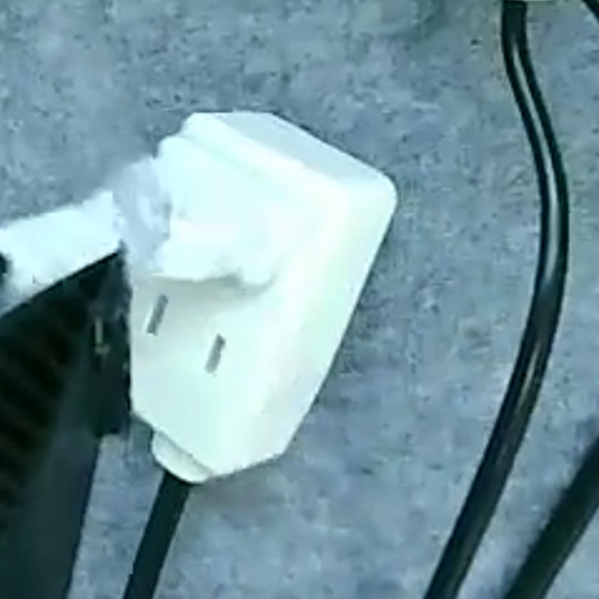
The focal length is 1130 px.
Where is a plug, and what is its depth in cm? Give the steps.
Location: (234, 347)
Endpoints: (161, 462), (298, 128)
Size in the image = sqrt((298 - 161)^2 + (462 - 128)^2) = 361 px
True size: about 5.5 cm
Depth = focal length * true size / size in the image = 1130 * 5.5 / 361 = 17.2 cm
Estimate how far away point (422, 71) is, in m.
0.171
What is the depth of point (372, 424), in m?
0.182
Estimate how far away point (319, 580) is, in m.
0.188
